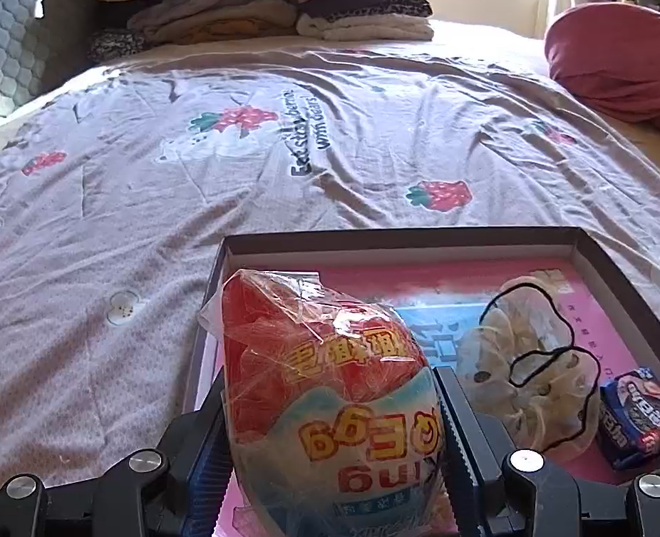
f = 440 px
The range from the camera to the spot at (x=392, y=222) is 0.395 m.
Between the spot at (x=392, y=222) and the spot at (x=42, y=500), the distance is 0.362 m.
The 3D distance between the spot at (x=533, y=348) and the spot at (x=47, y=317) comes to 0.331 m.
The distance from the spot at (x=21, y=514) to the spot at (x=38, y=65) is 1.120 m.
The depth gap between the spot at (x=42, y=500) and the farther spot at (x=533, y=348) is 0.166 m.
In this photo, of the spot at (x=21, y=514) and the spot at (x=339, y=23), the one closer to the camera is the spot at (x=21, y=514).
Seen from the camera, the spot at (x=47, y=317) lies at a depth of 0.281 m.
In this image, the depth of the spot at (x=38, y=65) is roughly 0.803 m.
